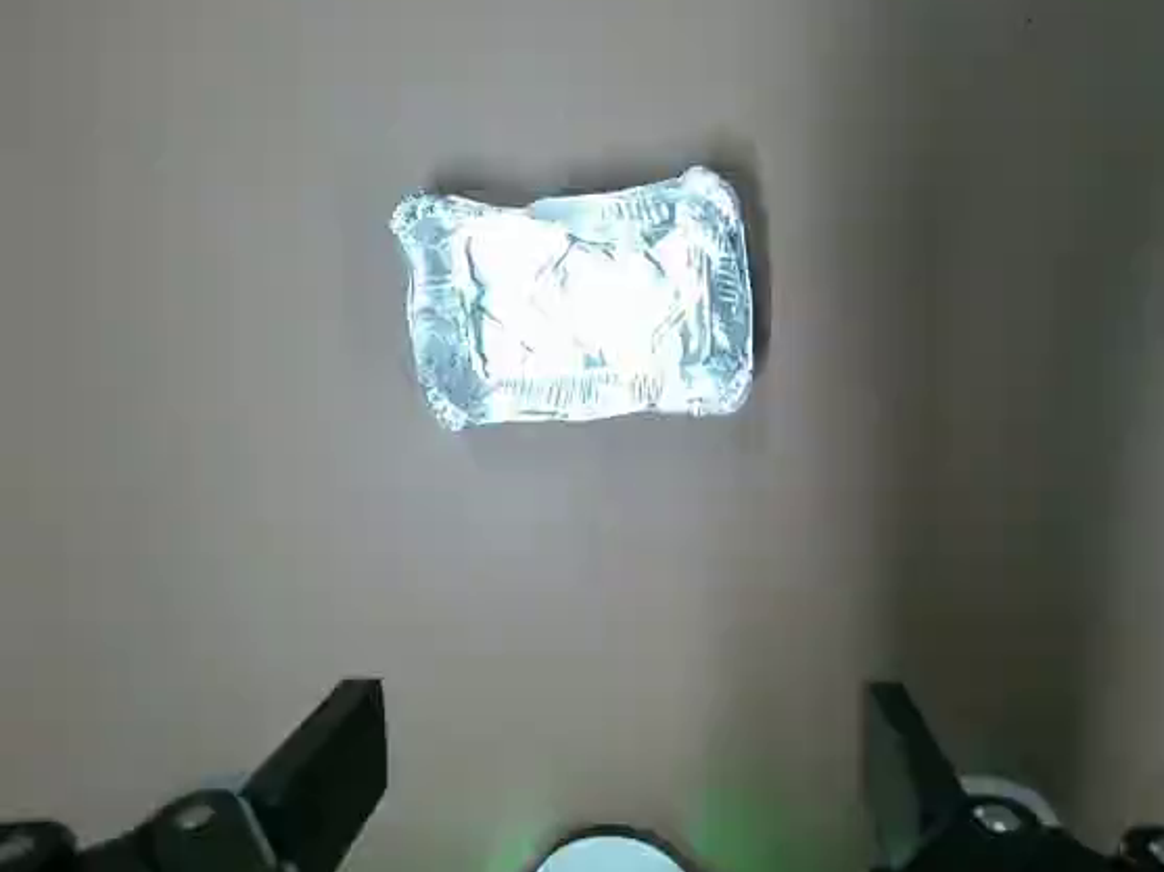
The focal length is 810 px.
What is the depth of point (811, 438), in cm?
59.2
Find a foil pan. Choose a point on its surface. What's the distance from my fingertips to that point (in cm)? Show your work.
Where the fingertips would meet: pixel (629, 695), depth ≈ 15.6 cm
Foil pan: pixel (588, 306), depth ≈ 55.7 cm
Ahead = object depth - fingertip depth = 55.7 - 15.6 = 40.1 cm
Right of the fingertips ≈ -4.9 cm
Down from the fingertips ≈ -13.7 cm
Straight-line distance = √(ahead² + right² + down²) = √(40.1² + (-4.9)² + (-13.7)²) = 42.7 cm
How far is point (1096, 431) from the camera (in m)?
0.583
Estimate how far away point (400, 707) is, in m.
0.671
